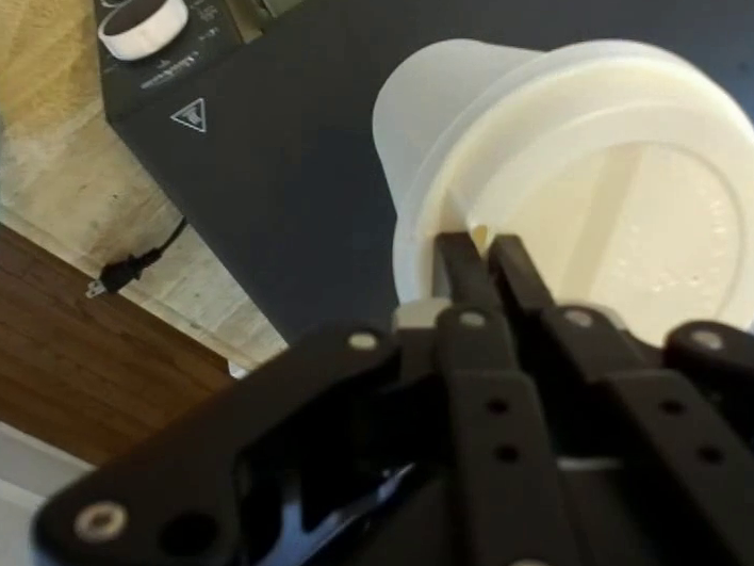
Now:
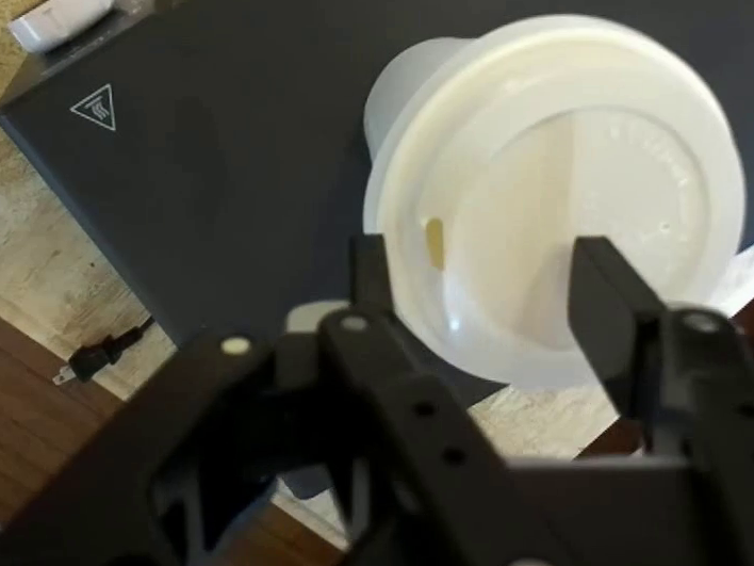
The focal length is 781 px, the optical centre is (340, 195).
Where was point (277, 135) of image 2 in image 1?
[328, 132]
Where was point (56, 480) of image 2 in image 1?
on the gripper
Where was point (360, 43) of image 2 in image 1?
[394, 62]
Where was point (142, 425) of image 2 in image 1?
on the gripper
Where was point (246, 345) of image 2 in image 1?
on the gripper
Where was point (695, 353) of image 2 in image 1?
on the gripper
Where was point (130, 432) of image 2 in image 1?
on the gripper
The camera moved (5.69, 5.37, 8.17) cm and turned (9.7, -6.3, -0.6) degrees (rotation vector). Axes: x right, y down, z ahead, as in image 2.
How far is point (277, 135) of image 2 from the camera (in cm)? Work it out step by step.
In image 1: (328, 132)
Lens distortion: small
Corrected for the turn = (328, 132) rotated by (-9.7, 6.3, 0.6) degrees = (414, 265)
Disparity in x = 414 - 277 = 137 px
Pixels from centre = 414 - 340 = 74 px
Depth = (focal length · move right - pixels from centre · move ahead) / disparity = (781 · 5.69 - 74 · 8.17) / 137 = (4443.89 - 604.58) / 137 = 3839.31 / 137 = 28.0 cm
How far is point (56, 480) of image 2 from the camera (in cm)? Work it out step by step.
In image 1: it moves with the camera, so can't triangulate
Estimated depth ≈ 9.2 cm
